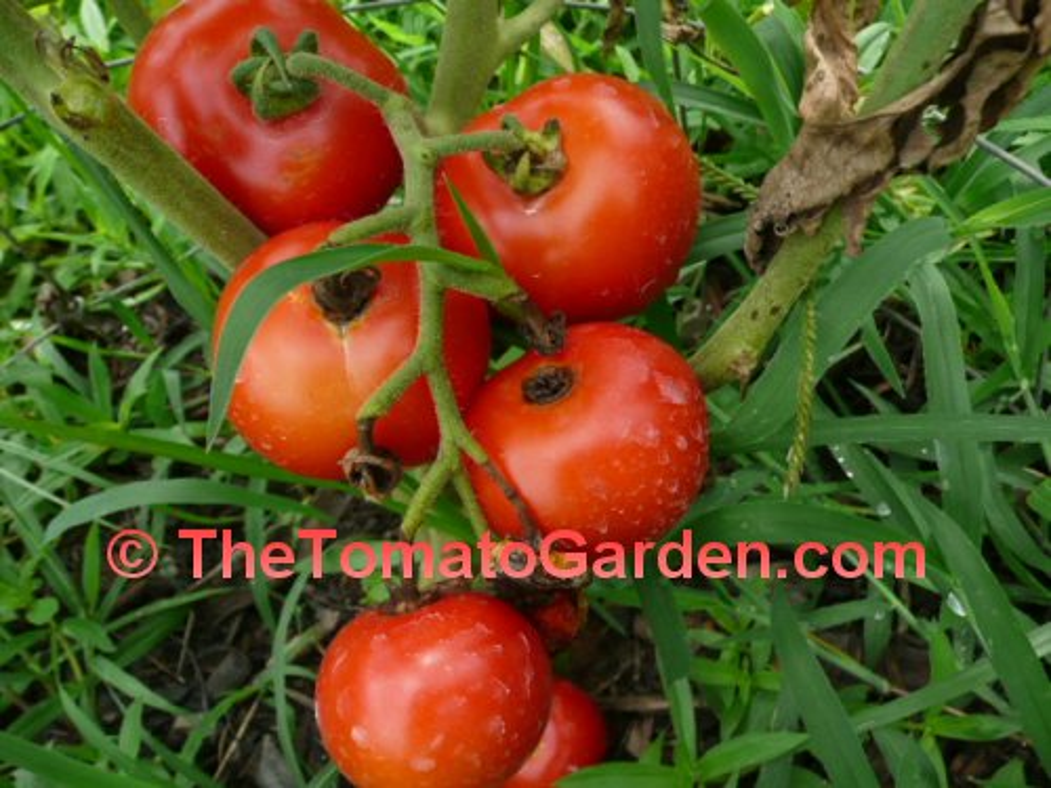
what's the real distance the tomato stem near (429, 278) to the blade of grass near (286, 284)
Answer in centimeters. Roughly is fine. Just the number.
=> 4
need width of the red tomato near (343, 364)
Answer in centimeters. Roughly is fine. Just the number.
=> 6
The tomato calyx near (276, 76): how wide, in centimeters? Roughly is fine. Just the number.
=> 2
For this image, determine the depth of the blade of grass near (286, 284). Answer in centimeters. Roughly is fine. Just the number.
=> 43
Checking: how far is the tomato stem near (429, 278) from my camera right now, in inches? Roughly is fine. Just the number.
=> 18
